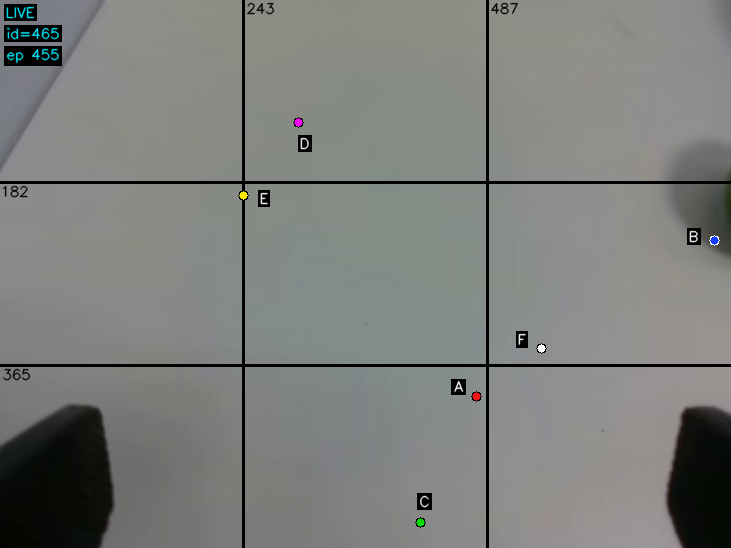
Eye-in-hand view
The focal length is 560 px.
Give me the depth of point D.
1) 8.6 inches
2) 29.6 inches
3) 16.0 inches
3)
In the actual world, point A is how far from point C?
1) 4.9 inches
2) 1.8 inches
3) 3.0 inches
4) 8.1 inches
3)
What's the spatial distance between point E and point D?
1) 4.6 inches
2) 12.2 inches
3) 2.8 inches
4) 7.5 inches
3)
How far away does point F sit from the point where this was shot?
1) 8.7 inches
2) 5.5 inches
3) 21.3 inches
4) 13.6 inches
4)
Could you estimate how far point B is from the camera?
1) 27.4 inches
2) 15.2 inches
2)
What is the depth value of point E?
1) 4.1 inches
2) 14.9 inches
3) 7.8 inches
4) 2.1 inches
2)
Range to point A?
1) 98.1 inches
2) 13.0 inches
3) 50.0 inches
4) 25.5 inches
2)
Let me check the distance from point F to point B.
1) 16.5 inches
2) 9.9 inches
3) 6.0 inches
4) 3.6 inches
3)
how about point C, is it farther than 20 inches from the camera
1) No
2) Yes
1)
